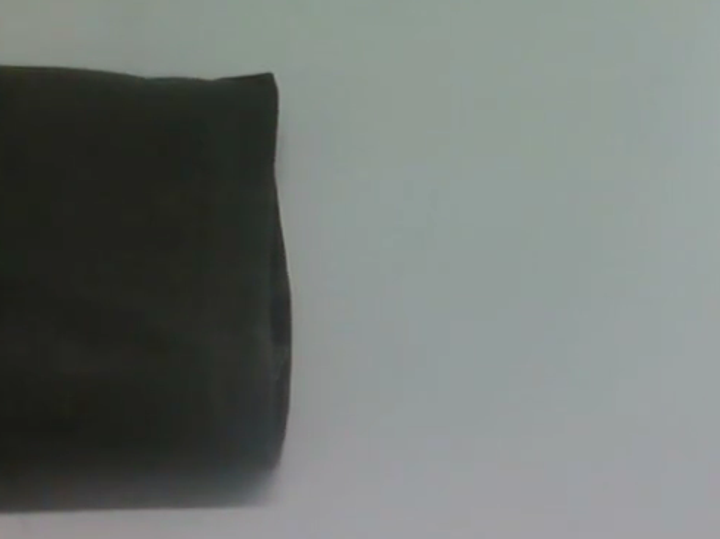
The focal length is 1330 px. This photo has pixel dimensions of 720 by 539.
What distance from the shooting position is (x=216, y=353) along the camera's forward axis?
37.8 centimetres

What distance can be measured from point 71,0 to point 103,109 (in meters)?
0.163

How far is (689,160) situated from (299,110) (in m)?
0.158

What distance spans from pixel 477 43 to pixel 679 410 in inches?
9.74

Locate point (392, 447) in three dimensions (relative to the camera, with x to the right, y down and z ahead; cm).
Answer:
(0.9, 4.9, 36.9)

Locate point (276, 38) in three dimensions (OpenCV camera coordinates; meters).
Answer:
(-0.037, -0.102, 0.588)

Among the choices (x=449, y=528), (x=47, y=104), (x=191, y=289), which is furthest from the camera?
(x=47, y=104)

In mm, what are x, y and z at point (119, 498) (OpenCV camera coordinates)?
(-63, 60, 364)

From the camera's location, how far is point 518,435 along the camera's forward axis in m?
0.369

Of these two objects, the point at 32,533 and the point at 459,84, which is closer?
the point at 32,533

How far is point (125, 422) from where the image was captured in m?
0.364

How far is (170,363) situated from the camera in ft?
1.228

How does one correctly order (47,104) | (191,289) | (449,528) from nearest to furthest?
(449,528) → (191,289) → (47,104)

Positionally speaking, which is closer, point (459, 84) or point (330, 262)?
point (330, 262)

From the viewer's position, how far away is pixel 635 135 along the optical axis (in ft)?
1.629

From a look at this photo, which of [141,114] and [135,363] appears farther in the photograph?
[141,114]

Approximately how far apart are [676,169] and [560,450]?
15.3 cm

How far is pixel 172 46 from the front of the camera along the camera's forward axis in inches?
23.20

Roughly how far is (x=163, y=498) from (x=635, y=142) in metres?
0.229

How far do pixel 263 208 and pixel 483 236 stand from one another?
7.5cm

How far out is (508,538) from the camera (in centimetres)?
33.8

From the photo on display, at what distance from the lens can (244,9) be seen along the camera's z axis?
0.617m

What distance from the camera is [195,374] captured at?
14.52 inches
